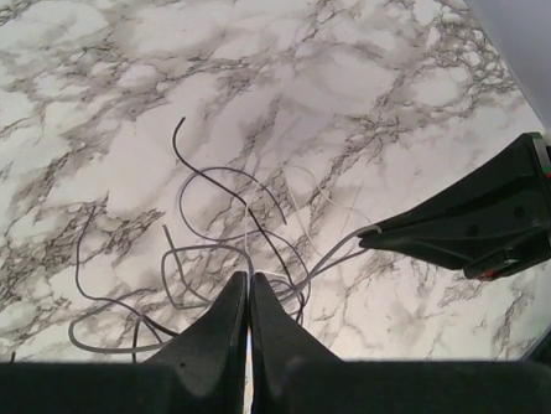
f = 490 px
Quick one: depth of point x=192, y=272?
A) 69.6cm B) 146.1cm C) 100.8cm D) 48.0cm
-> D)
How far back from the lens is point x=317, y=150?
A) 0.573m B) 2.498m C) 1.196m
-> A)
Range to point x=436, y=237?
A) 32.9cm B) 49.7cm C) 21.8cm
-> A)
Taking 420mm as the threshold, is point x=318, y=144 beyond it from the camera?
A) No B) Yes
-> B)
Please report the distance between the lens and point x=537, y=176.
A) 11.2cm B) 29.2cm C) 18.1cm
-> B)
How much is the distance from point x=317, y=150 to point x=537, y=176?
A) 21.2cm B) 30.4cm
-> B)
